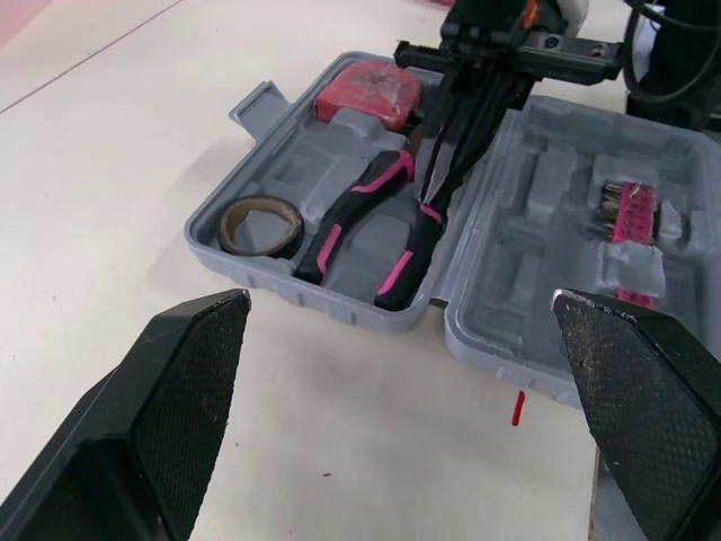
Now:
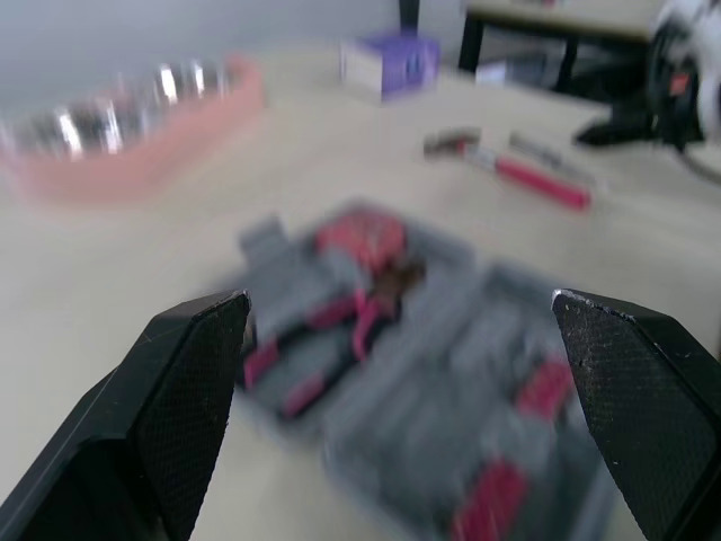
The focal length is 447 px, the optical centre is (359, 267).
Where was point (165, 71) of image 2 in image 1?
out of view
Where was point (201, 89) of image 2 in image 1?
out of view
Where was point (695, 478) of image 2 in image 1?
on the gripper
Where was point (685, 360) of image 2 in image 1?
on the gripper
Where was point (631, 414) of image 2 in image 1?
on the gripper
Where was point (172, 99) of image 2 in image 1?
out of view
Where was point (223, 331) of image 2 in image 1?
on the gripper
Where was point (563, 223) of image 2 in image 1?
hidden
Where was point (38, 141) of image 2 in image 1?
out of view
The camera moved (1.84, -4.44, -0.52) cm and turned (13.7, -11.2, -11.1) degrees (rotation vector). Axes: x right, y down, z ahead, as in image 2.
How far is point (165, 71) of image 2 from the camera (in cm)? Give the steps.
In image 1: out of view, so can't triangulate
Depth ≈ 56.2 cm
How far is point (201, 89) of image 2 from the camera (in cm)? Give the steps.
In image 1: out of view, so can't triangulate
Depth ≈ 56.3 cm
